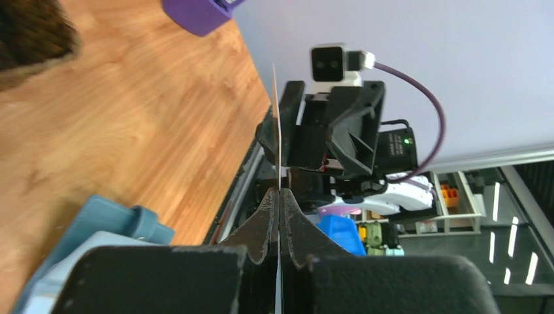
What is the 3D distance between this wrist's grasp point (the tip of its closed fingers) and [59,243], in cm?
19.8

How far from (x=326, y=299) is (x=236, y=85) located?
57.4cm

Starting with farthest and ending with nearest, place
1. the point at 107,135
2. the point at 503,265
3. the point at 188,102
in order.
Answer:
the point at 503,265, the point at 188,102, the point at 107,135

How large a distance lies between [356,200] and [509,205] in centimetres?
507.6

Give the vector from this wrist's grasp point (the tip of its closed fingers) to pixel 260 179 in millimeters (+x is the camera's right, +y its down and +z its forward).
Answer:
(-42, 22, 420)

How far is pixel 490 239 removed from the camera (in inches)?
162.62

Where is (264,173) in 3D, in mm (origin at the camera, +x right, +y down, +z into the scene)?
(-38, 28, 599)

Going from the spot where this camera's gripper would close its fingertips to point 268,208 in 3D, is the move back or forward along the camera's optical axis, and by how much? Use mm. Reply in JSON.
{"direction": "back", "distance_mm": 41}

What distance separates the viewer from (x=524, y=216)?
13.289 feet

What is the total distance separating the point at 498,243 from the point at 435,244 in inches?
32.72

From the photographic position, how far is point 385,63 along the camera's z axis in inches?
25.80

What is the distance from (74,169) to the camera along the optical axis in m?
0.26

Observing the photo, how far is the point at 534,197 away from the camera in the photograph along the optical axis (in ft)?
13.44

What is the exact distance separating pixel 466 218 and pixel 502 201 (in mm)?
586

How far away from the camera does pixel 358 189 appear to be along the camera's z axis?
0.41 metres

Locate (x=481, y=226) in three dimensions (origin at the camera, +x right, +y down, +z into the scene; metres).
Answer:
(3.031, 1.014, 4.240)

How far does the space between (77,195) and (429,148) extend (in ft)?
2.63

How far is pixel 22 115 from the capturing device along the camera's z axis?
230 millimetres

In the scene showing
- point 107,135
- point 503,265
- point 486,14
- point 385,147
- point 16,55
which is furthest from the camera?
point 503,265

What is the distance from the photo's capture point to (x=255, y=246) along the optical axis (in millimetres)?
75

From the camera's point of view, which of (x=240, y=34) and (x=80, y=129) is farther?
(x=240, y=34)

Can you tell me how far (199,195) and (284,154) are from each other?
7.21 inches

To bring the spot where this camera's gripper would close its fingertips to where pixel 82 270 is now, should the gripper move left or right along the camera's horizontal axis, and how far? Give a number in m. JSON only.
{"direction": "left", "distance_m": 0.021}

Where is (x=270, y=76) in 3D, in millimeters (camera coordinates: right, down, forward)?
(-31, -216, 731)

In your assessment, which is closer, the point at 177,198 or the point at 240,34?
the point at 177,198

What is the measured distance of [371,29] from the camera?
61.6 cm

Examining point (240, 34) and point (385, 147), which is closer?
point (385, 147)
